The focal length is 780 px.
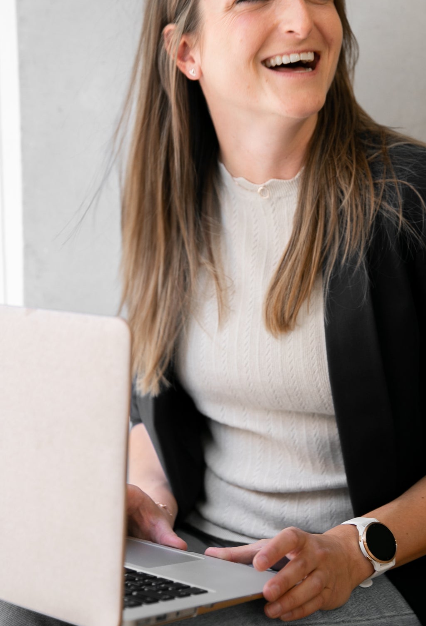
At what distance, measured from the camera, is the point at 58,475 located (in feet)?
2.41

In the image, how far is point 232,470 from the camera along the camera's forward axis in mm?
1304

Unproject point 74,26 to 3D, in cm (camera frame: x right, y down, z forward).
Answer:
(-30, -61, 164)

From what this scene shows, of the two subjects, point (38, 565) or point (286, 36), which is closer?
point (38, 565)

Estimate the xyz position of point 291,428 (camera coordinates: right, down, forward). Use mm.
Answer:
(123, 180, 1222)

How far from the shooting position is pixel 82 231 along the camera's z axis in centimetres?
173

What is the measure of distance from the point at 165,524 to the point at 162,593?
291 mm

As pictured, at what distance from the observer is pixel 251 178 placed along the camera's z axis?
1.32 m

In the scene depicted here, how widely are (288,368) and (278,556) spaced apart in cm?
38

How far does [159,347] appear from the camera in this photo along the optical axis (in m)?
1.34

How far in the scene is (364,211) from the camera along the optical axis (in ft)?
3.87

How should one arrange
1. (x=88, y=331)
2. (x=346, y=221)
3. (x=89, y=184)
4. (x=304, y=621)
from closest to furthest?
1. (x=88, y=331)
2. (x=304, y=621)
3. (x=346, y=221)
4. (x=89, y=184)

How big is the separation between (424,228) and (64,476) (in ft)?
2.13

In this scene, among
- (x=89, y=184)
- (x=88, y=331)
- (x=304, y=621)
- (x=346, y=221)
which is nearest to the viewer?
(x=88, y=331)

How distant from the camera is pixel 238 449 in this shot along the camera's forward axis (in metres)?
1.30

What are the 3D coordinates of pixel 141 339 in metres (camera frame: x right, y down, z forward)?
(-0.13, 0.05, 1.38)

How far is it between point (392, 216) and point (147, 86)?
0.56 meters

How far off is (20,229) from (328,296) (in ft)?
2.81

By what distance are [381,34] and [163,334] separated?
776 mm

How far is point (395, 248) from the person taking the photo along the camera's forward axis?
1.12m

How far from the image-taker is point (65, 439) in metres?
0.73

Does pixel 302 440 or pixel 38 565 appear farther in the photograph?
pixel 302 440

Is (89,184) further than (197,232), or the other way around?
(89,184)
